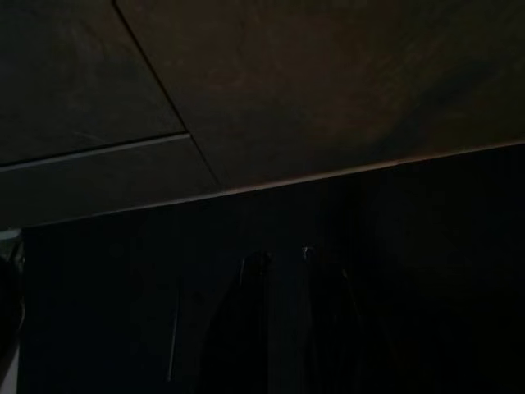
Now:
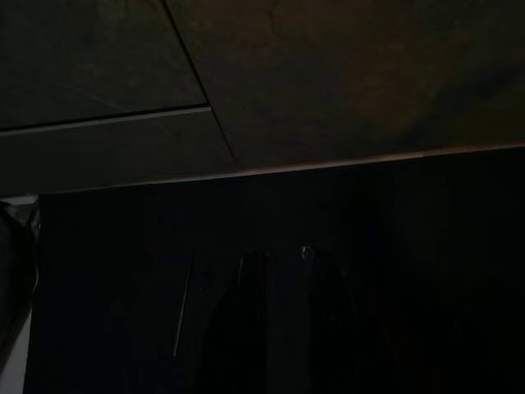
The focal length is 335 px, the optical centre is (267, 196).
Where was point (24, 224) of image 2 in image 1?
[7, 259]
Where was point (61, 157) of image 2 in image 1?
[44, 190]
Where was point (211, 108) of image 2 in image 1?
[190, 135]
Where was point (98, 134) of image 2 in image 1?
[80, 166]
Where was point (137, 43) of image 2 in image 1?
[115, 83]
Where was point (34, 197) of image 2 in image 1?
[17, 231]
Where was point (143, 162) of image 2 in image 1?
[126, 189]
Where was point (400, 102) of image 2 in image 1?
[368, 117]
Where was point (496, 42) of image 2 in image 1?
[446, 62]
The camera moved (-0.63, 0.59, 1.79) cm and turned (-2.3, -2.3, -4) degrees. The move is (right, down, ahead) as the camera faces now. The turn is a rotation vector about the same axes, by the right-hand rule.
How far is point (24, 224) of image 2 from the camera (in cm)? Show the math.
In image 1: (7, 259)
Lens distortion: small
Corrected for the turn = (7, 259) rotated by (2.3, 2.3, 4) degrees = (26, 226)
Shift in x = 26 − 24 = 2 px, too small to triangulate
Estimated depth ≈ 67.4 cm
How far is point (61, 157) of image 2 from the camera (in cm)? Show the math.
In image 1: (44, 190)
Lens distortion: small
Corrected for the turn = (44, 190) rotated by (2.3, 2.3, 4) degrees = (64, 162)
Shift in y = 162 − 157 = 5 px, too small to triangulate
Estimated depth ≈ 49.2 cm
